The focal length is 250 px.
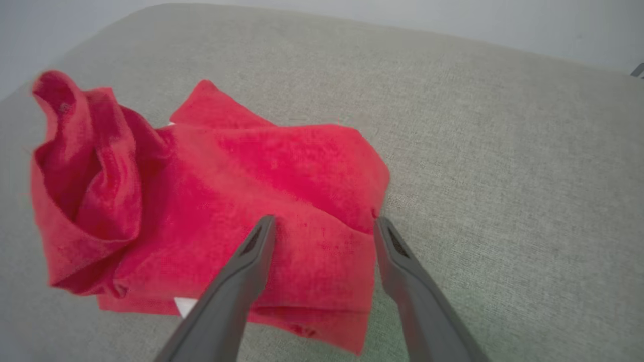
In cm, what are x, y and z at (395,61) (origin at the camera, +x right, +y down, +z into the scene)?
(7.8, -12.4, 25.6)

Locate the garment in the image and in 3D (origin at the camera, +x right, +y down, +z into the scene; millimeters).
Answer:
(226, 201), at (-48, 10, 127)

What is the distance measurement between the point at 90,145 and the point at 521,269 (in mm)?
245

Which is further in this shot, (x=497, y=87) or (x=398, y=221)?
(x=497, y=87)

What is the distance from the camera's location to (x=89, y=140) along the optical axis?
4.82 inches

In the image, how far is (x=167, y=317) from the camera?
0.161m

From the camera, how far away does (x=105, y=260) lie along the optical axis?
117mm

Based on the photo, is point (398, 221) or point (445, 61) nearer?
point (398, 221)

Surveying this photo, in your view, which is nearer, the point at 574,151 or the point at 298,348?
the point at 298,348

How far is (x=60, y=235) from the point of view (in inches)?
3.93

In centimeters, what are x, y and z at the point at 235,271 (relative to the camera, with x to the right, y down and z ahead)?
(-2.6, 2.8, 7.7)

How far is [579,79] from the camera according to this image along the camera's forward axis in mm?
229

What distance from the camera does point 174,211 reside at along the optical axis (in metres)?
0.130

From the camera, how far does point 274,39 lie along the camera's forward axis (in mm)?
310

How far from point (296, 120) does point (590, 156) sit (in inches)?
8.98

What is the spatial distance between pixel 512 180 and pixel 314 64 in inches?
8.29

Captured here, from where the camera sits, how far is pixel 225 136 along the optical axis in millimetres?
152

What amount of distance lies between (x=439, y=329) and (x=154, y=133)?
162mm
